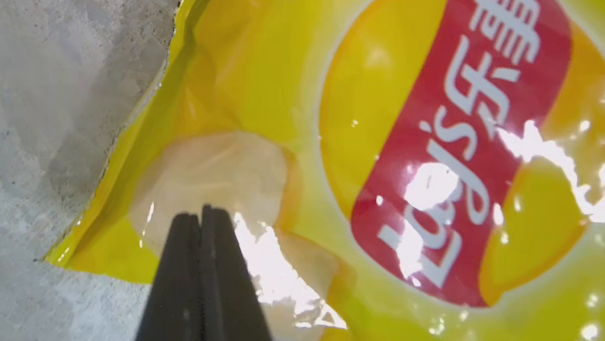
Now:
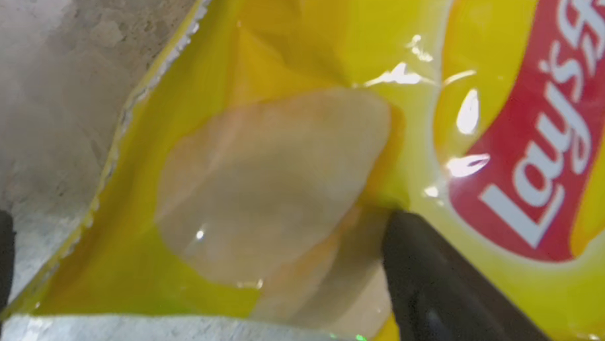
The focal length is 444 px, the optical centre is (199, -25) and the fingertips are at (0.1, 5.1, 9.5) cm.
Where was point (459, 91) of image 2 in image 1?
[342, 142]
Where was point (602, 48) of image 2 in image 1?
[503, 116]
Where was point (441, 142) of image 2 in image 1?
[334, 182]
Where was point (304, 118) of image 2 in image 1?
[216, 151]
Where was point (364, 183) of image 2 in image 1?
[278, 208]
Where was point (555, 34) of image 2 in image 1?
[442, 101]
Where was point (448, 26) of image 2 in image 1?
[324, 91]
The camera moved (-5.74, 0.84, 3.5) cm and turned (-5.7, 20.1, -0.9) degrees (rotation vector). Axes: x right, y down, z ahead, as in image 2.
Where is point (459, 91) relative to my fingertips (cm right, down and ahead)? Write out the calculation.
Match in image 1: (342, 142)
Lens distortion: small
With the camera's turn undone = (342, 142) rotated by (5.7, -20.1, 0.9) degrees = (178, 87)
Parallax in x = 178 - 459 = -281 px
Pixels from centre = 178 - 199 = -21 px
Depth = (focal length * move right - pixels from centre * move ahead) / parallax = (444 * (-5.74) - (-21) * 3.5) / (-281) = (-2548.56 - (-73.5)) / (-281) = -2475.06 / (-281) = 8.8 cm
Right of the camera ~ 5.2 cm
Down from the camera ~ 2.1 cm
Offset = (right, down, depth) - fingertips = (5.2, 2.1, 8.8) - (0.1, 5.1, 9.5) = (5.1, -3.0, -0.7) cm
Would the fingertips close on that exact spot? no
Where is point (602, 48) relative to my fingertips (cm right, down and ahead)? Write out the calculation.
Match in image 1: (503, 116)
Lens distortion: small
With the camera's turn undone = (503, 116) rotated by (5.7, -20.1, 0.9) degrees = (306, 54)
Parallax in x = 306 - 602 = -296 px
Pixels from centre = 306 - 199 = 107 px
Depth = (focal length * move right - pixels from centre * move ahead) / parallax = (444 * (-5.74) - 107 * 3.5) / (-296) = (-2548.56 - 374.5) / (-296) = -2923.06 / (-296) = 9.9 cm
Right of the camera = (x - centre x) * depth / focal length = (602 - 199) * 9.9 / 444 = 9.0 cm
Down from the camera = (y - centre y) * depth / focal length = (48 - (-25)) * 9.9 / 444 = 1.6 cm
Offset = (right, down, depth) - fingertips = (9.0, 1.6, 9.9) - (0.1, 5.1, 9.5) = (8.9, -3.5, 0.4) cm
Would the fingertips close on that exact spot? no
